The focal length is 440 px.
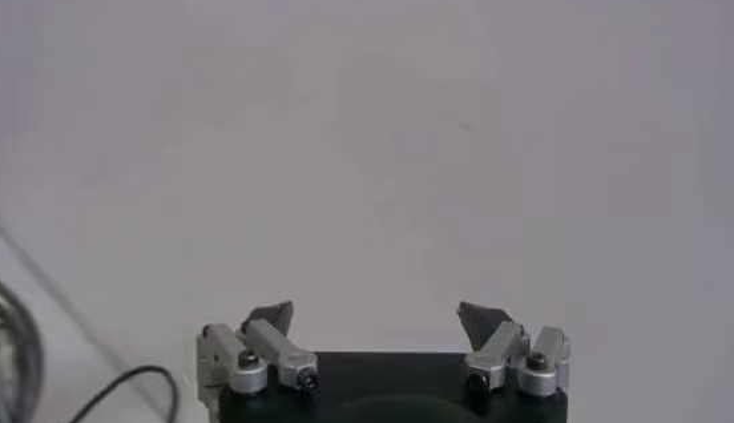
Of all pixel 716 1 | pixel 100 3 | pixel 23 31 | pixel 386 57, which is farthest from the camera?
pixel 23 31

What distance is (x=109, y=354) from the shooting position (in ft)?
1.865

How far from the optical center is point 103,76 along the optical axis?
566mm

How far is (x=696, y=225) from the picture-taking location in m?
0.272

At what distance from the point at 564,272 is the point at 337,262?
18.9cm

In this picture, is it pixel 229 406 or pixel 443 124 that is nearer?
pixel 229 406

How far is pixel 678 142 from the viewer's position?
27.5 cm

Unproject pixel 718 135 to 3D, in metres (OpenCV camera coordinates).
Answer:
(0.213, -0.046, 0.266)

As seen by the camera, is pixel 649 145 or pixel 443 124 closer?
pixel 649 145

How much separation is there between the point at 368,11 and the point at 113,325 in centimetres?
50.3

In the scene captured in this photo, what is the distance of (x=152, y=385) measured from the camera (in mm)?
530

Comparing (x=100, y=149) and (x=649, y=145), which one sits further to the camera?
(x=100, y=149)

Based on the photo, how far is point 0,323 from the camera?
0.283 meters

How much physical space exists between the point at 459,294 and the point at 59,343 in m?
0.522

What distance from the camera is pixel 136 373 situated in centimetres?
54.0

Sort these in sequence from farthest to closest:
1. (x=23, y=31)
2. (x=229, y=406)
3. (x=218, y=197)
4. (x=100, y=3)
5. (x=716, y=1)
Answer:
1. (x=23, y=31)
2. (x=100, y=3)
3. (x=218, y=197)
4. (x=716, y=1)
5. (x=229, y=406)

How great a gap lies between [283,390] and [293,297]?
0.285 m

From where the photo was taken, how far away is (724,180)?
26.5cm

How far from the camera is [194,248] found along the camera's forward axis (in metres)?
0.489

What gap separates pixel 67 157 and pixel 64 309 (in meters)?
0.215

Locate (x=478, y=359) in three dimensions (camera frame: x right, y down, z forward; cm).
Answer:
(3.9, 5.3, 15.6)

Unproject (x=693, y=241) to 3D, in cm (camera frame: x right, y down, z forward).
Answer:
(20.2, 1.9, 27.3)

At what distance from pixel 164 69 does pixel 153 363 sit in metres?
0.356
